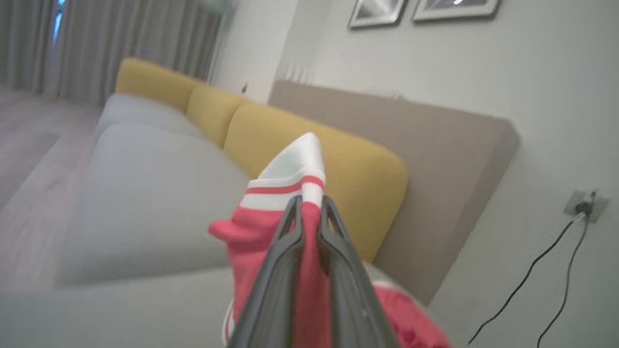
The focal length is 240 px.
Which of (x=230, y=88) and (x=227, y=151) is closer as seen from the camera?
(x=227, y=151)

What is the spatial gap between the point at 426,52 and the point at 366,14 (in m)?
0.56

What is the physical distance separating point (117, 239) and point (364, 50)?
63.33 inches

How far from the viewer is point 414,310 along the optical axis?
46.7cm

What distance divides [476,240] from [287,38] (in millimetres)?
1724

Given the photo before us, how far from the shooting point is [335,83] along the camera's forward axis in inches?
65.45

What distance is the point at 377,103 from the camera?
41.70 inches

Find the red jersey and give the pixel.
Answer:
(271,232)

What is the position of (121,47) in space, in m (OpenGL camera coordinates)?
(-2.160, 1.571, -2.590)

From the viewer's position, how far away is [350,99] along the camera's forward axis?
1.19m

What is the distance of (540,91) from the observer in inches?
32.76

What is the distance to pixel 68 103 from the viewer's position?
2.35 m

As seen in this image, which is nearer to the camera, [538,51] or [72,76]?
[538,51]

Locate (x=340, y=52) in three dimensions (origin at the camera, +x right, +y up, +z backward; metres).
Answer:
(0.216, 0.939, -1.666)

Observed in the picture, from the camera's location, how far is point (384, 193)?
0.78 m

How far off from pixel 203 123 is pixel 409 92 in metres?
1.51

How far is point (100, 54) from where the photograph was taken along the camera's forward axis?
2.51 metres

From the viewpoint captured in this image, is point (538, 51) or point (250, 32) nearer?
point (538, 51)
